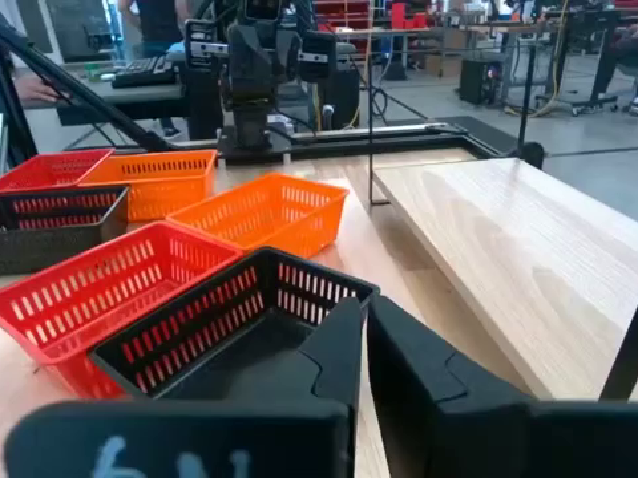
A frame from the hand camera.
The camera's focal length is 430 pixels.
Depth comparison of the spot at pixel (606, 361) and the spot at pixel (80, 94): the farther is the spot at pixel (80, 94).
Depth-wise, of the spot at pixel (275, 295) and the spot at pixel (229, 98), the nearer is the spot at pixel (275, 295).
The camera sees the spot at pixel (517, 337) at a depth of 26.8 cm.
The actual distance between the spot at pixel (80, 94) and the spot at pixel (275, 295) is close to 55.3 cm.
The depth at the spot at pixel (154, 108) is 115.0 cm.
Measured from the camera, the spot at pixel (65, 314) is 35.2 cm away.
A straight line from the spot at pixel (606, 361) to the spot at pixel (65, 314) would be 39.1 cm long.
